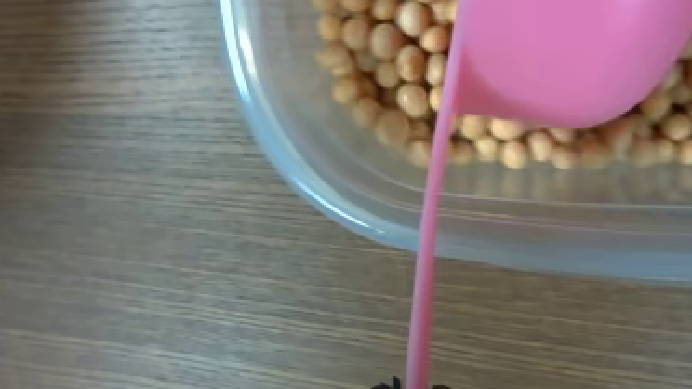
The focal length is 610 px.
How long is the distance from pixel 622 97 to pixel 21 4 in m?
0.19

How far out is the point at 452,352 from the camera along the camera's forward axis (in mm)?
188

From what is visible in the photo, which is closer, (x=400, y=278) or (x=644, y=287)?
(x=644, y=287)

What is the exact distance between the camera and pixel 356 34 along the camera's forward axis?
0.16m

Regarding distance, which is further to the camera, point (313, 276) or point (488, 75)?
point (313, 276)

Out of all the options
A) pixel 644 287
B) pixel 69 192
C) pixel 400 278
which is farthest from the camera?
pixel 69 192

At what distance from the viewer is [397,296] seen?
189 millimetres

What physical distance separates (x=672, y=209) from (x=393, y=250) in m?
0.09

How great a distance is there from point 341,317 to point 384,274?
0.02 metres

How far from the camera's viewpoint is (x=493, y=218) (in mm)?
107

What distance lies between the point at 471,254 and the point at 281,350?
4.66 inches

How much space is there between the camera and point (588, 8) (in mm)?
103

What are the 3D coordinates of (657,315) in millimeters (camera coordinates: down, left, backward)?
(35, -90, -164)

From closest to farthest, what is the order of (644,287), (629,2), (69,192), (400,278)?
(629,2) < (644,287) < (400,278) < (69,192)

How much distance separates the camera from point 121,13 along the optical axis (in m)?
0.20

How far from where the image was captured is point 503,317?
0.18 meters

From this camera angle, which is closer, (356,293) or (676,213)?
(676,213)

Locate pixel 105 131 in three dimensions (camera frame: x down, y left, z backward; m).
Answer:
(-0.021, 0.079, -0.208)

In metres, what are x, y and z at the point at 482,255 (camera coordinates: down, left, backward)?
(0.011, -0.025, -0.106)

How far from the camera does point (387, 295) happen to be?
190 mm

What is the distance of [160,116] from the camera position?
20.0 cm

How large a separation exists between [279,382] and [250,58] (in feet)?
0.45

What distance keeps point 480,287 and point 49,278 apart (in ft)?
0.52
